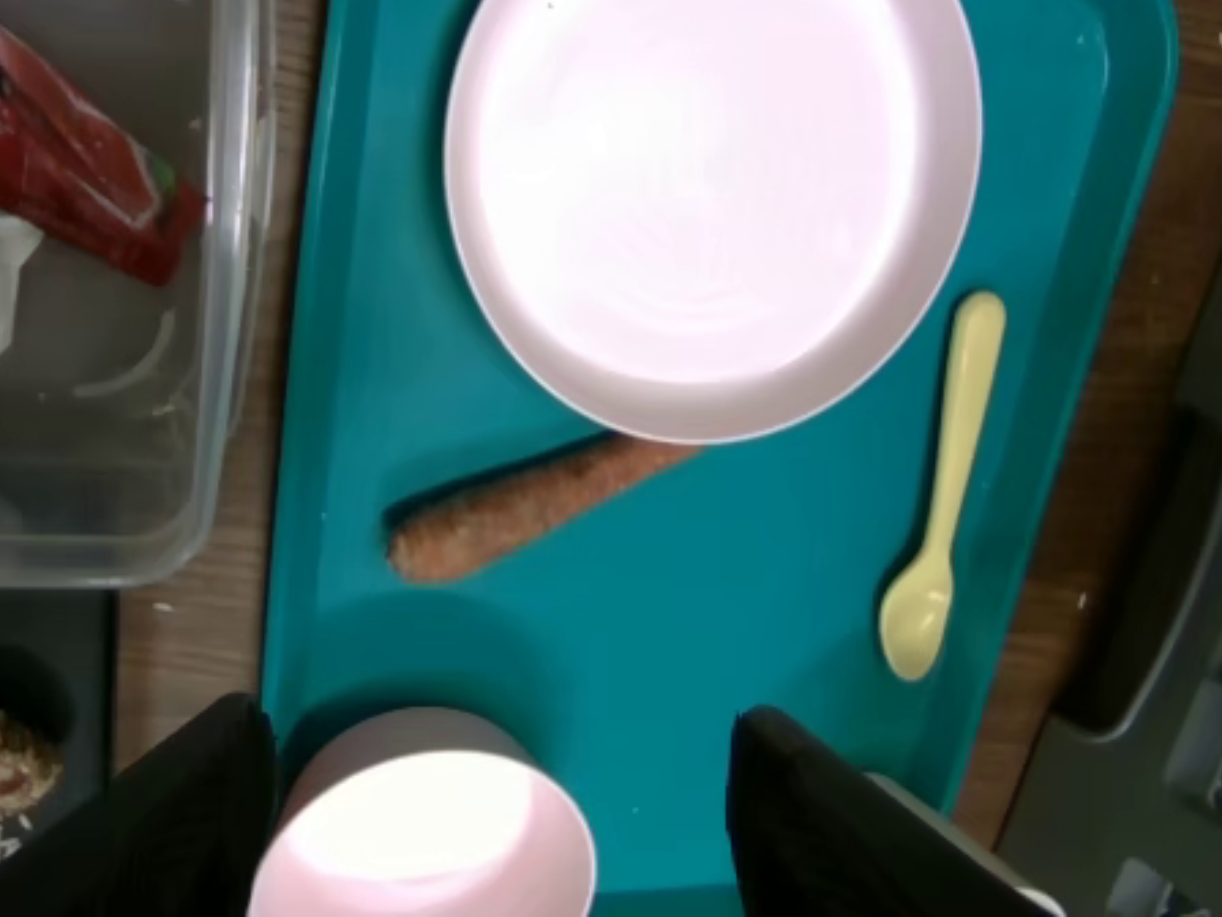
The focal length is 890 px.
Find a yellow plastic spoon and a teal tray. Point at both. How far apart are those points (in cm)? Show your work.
Yellow plastic spoon: pixel (917, 601), depth ≈ 36.3 cm
Teal tray: pixel (686, 612), depth ≈ 35.0 cm
Gap in the image plane ≈ 9.8 cm
Depth gap = 36.3 - 35.0 = 1.3 cm
Total distance = √(gap in the image plane² + depth gap²) = √(9.8² + 1.3²) = 9.9 cm
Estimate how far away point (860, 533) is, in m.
0.359
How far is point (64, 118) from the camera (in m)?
0.234
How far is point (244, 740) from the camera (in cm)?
8.5
